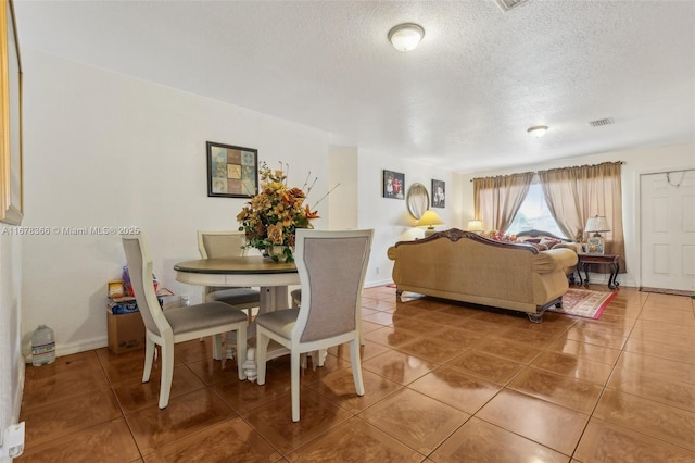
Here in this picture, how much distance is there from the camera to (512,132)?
442cm

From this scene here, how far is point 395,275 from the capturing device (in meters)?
4.54

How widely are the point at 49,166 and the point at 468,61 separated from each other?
3.35m

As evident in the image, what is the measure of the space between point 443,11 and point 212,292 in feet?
8.61

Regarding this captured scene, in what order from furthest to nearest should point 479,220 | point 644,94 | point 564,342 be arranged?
1. point 479,220
2. point 644,94
3. point 564,342

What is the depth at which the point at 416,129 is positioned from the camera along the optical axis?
437 centimetres

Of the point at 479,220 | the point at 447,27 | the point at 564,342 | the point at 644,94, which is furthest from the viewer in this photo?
the point at 479,220

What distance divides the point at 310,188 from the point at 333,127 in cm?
88

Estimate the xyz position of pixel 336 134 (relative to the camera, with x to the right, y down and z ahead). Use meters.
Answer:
(-0.16, -1.36, 4.52)

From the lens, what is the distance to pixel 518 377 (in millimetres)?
2074

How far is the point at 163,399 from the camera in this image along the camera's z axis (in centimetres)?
174

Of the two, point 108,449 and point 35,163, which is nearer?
point 108,449

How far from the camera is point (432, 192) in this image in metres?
6.80

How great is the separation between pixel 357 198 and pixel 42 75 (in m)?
3.80

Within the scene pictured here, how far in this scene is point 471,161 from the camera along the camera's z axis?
246 inches

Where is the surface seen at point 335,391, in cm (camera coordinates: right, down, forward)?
(-7, 95, 192)

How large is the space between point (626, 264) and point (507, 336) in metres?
4.13

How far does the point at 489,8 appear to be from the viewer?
1.98 metres

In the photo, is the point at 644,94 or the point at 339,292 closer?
the point at 339,292

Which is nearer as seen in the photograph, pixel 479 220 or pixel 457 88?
pixel 457 88

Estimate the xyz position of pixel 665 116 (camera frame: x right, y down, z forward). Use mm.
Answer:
(3785, -1365, 3850)

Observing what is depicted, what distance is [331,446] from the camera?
1436 millimetres

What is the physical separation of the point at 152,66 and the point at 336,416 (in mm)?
2959
